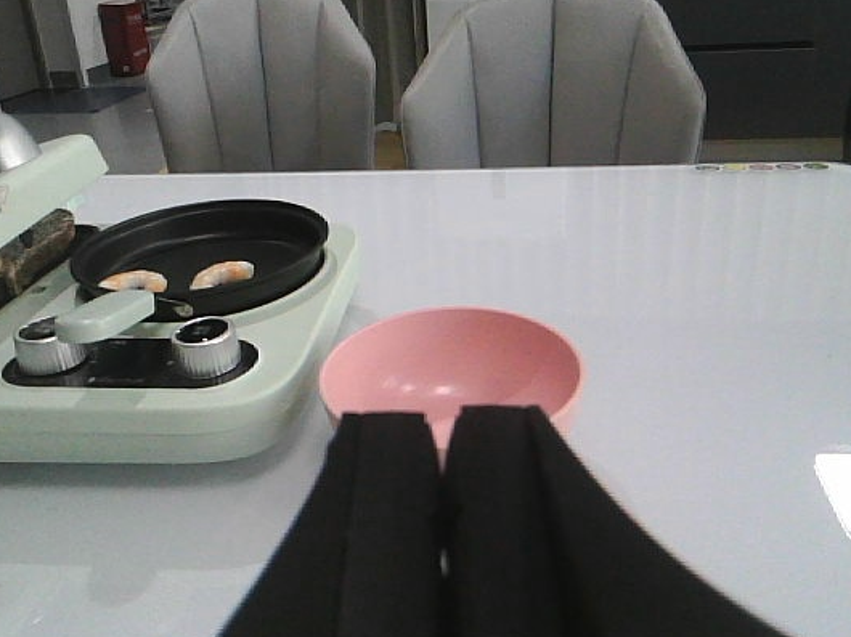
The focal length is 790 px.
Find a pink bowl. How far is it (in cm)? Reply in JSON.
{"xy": [451, 365], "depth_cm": 43.2}
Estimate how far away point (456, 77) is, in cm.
131.5
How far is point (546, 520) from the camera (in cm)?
8.8
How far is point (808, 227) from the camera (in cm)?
69.7
